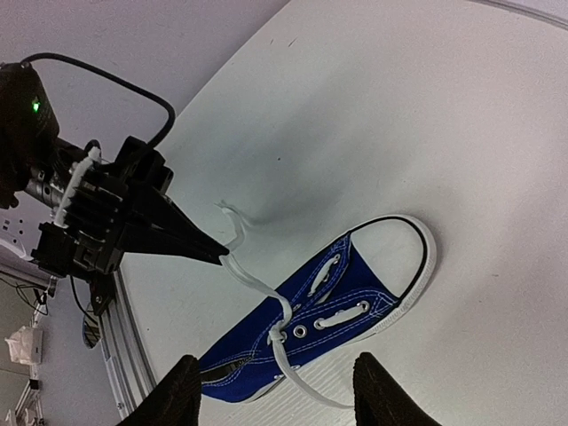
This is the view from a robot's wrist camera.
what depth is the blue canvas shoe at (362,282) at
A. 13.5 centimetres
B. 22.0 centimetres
B. 22.0 centimetres
